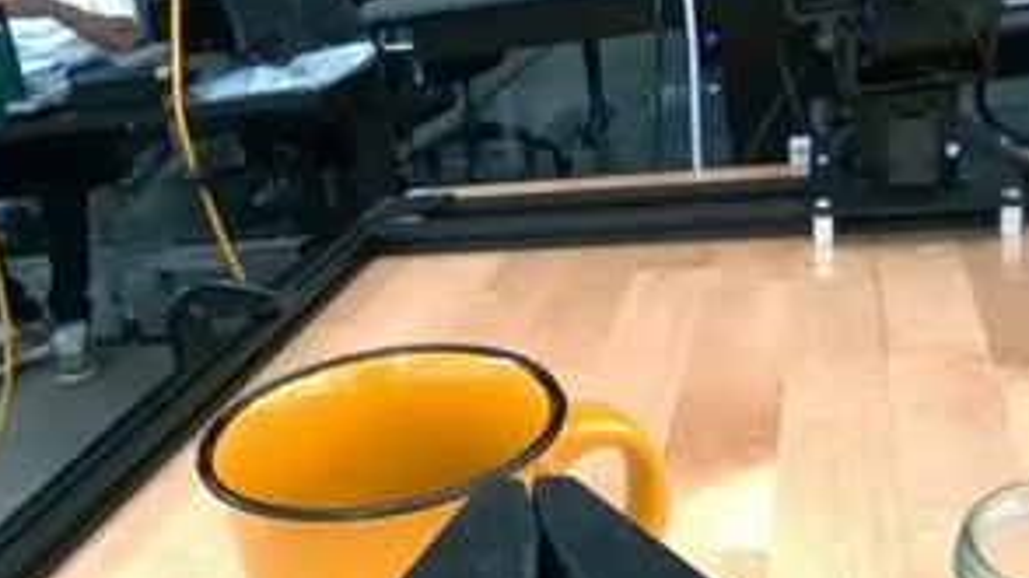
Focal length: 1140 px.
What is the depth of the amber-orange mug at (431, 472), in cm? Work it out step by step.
True span ~ 12.0 cm
Edges: (238, 556), (592, 403)
Span in the image = sqrt((592 - 238)**2 + (556 - 403)**2) = 386 px
Depth = focal length * true span / span in the image = 1140 * 12.0 / 386 = 35.4 cm
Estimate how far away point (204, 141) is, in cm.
235.0
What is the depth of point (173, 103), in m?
2.199
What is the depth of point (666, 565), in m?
0.085
